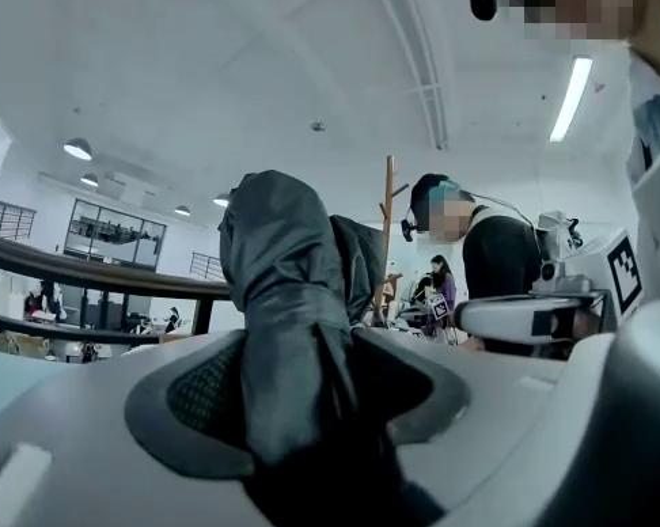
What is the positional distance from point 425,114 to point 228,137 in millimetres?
3585

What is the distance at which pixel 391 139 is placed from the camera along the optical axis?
3205 millimetres

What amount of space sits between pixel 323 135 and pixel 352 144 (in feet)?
1.935

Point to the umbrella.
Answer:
[287,294]

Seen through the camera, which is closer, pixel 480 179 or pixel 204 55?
pixel 204 55

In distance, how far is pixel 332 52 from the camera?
1.661 m

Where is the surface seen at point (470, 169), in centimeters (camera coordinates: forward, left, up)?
(283.8, -233.4, 143.3)

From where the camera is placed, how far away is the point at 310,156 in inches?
159.28

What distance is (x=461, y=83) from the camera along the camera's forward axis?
177.6 cm

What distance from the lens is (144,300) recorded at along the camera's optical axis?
18.814 ft

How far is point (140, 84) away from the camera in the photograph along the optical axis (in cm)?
161.7

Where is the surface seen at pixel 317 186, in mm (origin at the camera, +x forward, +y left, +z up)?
(4113, 252, 1615)

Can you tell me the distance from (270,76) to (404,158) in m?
2.587

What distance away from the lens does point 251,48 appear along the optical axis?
154.9cm

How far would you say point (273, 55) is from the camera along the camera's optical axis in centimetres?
168.1

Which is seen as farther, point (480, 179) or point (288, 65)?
point (480, 179)

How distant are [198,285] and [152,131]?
462.8 centimetres

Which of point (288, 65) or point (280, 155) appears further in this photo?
point (280, 155)
